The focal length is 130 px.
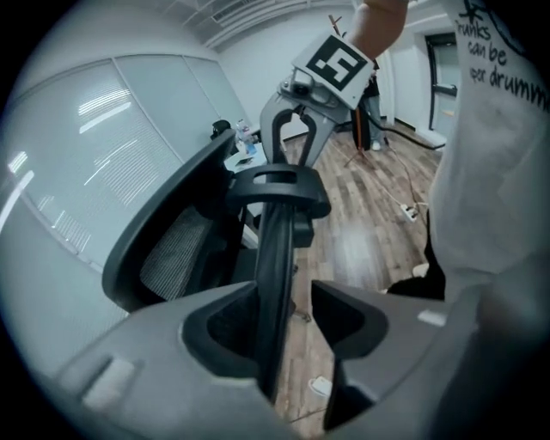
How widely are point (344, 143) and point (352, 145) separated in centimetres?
23.2

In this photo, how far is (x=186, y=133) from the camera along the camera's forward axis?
1164 millimetres

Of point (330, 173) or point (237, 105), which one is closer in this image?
point (330, 173)

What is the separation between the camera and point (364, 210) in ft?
4.043

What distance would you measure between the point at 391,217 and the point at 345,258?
2.126 ft

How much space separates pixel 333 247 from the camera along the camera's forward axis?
44.78 inches

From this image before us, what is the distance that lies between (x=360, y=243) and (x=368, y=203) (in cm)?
51.6

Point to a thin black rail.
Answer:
(277, 249)

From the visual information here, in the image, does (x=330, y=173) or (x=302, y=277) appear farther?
(x=330, y=173)

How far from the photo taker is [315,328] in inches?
29.98

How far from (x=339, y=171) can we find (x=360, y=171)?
311mm

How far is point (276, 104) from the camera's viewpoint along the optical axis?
0.482 ft

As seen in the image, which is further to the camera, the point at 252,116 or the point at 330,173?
the point at 252,116

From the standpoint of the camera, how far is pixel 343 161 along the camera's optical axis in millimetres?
1858

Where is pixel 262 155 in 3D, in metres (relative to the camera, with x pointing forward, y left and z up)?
(0.961, 0.117, 0.512)

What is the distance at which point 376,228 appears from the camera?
42.02 inches

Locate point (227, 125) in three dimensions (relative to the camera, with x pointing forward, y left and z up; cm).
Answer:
(158.5, 73.2, 139.0)

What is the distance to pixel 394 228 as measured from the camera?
0.987m
